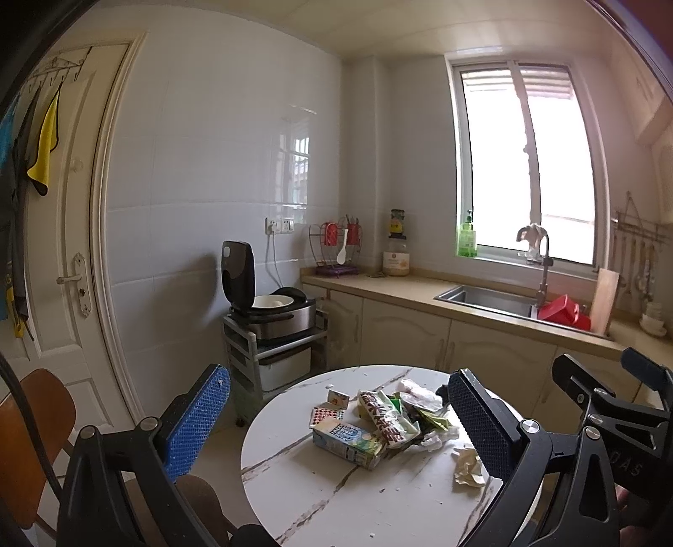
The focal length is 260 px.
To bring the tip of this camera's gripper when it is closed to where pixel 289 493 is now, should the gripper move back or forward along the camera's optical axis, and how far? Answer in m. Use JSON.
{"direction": "forward", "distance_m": 0.209}

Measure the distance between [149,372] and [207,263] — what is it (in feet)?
1.936

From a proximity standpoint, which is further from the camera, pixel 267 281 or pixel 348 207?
pixel 348 207

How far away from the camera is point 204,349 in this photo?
46.72 inches

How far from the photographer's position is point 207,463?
3.451ft

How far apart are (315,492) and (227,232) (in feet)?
3.753

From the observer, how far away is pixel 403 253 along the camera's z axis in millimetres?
1608

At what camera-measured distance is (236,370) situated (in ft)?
4.073

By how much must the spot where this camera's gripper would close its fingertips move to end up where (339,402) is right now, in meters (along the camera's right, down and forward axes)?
(0.008, 0.213, 0.454)

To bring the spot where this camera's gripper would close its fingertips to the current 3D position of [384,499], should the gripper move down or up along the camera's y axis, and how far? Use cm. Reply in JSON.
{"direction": "down", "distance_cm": 28.9}

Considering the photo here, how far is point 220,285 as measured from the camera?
1209 mm

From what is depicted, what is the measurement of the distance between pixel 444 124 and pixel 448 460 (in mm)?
1730

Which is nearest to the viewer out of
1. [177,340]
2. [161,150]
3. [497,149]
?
[161,150]

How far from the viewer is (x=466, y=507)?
0.946 ft

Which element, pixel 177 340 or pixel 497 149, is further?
pixel 497 149

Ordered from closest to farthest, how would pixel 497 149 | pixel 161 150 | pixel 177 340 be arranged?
1. pixel 161 150
2. pixel 177 340
3. pixel 497 149

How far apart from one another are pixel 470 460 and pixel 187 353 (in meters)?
1.210

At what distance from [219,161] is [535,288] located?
1.740m

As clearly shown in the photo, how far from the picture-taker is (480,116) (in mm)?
1311

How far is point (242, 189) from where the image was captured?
1.199 meters

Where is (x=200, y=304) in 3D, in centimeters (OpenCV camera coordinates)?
(-63.4, 5.0, 114.8)

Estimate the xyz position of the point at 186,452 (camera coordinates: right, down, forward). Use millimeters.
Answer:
(-51, 54, 70)

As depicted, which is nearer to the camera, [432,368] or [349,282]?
[432,368]

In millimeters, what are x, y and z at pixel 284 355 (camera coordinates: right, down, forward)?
(-235, 281, 1198)

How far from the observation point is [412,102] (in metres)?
1.439

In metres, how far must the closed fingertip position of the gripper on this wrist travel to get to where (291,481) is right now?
0.368

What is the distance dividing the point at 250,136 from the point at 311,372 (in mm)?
1267
